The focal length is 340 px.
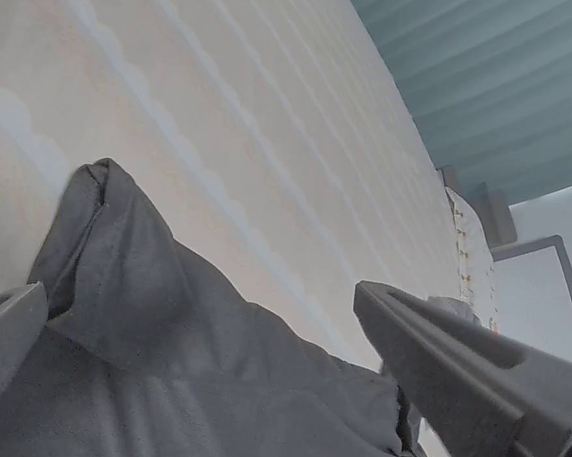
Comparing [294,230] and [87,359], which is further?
[294,230]

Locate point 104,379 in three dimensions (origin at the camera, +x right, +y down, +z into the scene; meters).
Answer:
(-0.070, 0.067, 0.127)

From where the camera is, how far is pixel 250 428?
0.644 feet

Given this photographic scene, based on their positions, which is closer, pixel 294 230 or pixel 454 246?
pixel 294 230

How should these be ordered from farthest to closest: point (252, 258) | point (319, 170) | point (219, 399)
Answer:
point (319, 170) > point (252, 258) > point (219, 399)

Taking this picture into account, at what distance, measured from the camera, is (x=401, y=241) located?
596mm

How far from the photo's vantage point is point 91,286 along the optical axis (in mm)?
123

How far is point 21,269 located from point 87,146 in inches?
2.65

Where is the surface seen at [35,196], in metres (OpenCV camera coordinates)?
(-0.104, -0.008, 0.117)

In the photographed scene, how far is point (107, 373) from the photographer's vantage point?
0.418 ft

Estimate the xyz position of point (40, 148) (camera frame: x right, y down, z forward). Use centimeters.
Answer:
(-10.7, -3.0, 11.9)

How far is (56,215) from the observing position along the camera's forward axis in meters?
0.125

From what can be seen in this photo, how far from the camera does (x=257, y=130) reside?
0.897 ft

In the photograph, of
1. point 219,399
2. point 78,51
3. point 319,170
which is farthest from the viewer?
point 319,170

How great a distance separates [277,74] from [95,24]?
0.213 meters

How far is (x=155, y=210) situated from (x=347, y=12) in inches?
35.05

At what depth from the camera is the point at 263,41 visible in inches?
12.61

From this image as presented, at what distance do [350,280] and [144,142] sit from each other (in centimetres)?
27.4

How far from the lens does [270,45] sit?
1.088 feet

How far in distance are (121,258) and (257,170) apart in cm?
14.6

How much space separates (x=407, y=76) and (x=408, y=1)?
12.90 inches

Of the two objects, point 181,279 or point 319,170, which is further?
point 319,170

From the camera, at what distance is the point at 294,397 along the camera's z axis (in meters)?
0.234
